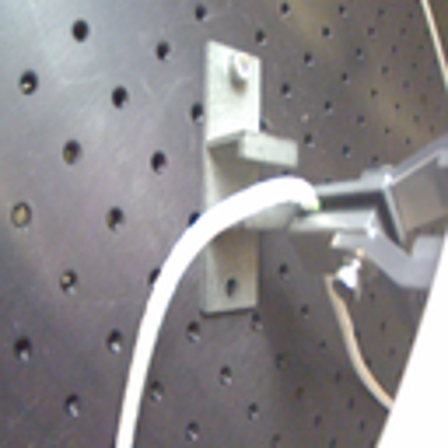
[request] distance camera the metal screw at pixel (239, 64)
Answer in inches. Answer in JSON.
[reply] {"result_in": 6.0}
